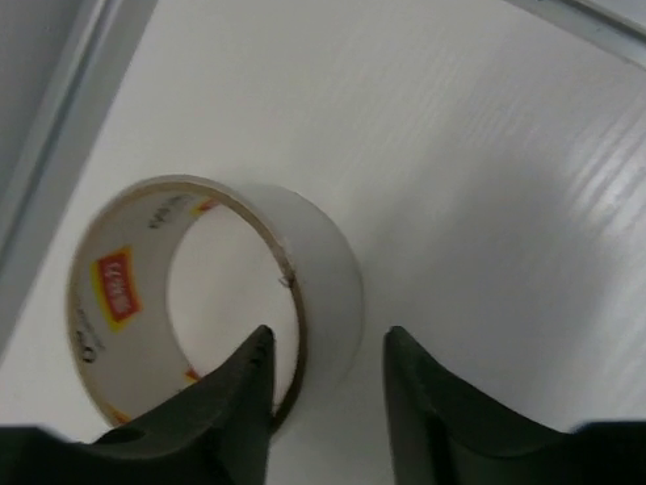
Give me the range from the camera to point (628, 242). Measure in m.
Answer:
0.145m or so.
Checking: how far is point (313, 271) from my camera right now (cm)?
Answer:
Close to 14.1cm.
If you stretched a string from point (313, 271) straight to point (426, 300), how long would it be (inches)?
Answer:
About 1.8in.
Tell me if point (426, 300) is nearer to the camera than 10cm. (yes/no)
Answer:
No.
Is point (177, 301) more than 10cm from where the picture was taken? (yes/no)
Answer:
Yes.
